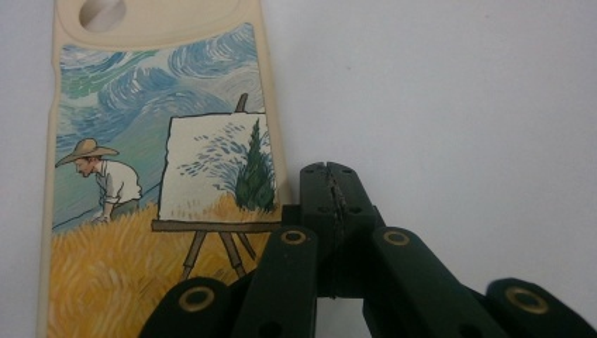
Distance from camera to the point at x=124, y=72 minus distance to the point at x=310, y=247: what is it?
(A) 4 cm (B) 3 cm (C) 6 cm (D) 8 cm
Answer:
C
How far away does the case seen at x=141, y=175 sit from the point where this was shot?
(A) 11 cm (B) 6 cm (C) 19 cm (D) 4 cm
Answer:
A
Estimate how far from the lens the point at x=103, y=134 is.
(A) 11 cm (B) 30 cm (C) 7 cm (D) 19 cm
Answer:
A
What's the range from the camera to the point at x=537, y=173?
(A) 13 cm (B) 4 cm (C) 7 cm
Answer:
A
